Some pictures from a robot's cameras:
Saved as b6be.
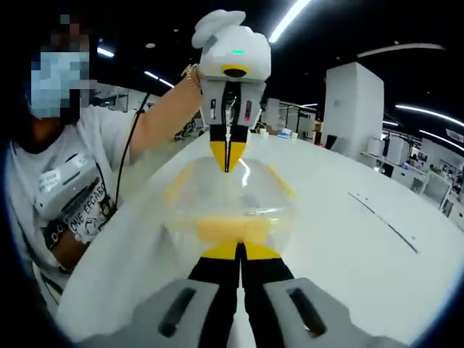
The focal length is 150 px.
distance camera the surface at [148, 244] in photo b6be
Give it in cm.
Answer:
Roughly 16.0 centimeters.
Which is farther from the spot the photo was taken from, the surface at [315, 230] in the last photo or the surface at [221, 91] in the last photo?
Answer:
The surface at [315, 230] in the last photo.
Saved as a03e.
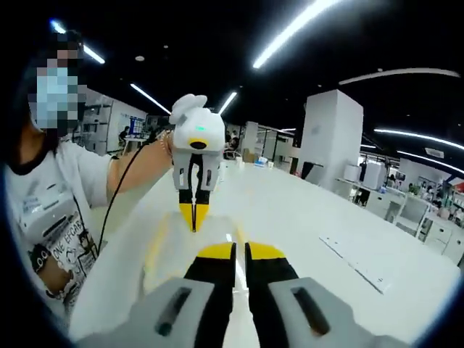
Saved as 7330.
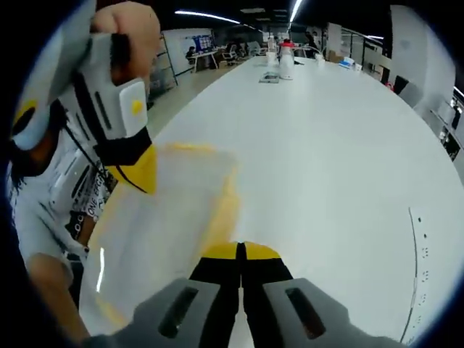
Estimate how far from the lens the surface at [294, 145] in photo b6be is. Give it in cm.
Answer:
Roughly 121.2 centimeters.
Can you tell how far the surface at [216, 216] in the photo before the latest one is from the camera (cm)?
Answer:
Roughly 44.2 centimeters.
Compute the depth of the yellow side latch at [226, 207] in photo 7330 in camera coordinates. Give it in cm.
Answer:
Roughly 19.5 centimeters.
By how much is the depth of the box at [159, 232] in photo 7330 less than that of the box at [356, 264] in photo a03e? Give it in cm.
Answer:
7.4 centimeters.
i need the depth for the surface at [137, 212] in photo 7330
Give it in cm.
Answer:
Roughly 20.3 centimeters.
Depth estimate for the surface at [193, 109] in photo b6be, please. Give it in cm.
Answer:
Roughly 27.2 centimeters.
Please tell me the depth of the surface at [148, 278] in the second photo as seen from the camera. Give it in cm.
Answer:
Roughly 17.0 centimeters.
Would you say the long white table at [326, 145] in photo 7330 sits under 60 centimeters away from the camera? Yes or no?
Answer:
Yes.
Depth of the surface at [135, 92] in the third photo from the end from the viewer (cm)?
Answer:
Roughly 381.8 centimeters.
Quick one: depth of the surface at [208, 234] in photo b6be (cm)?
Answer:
Roughly 11.7 centimeters.
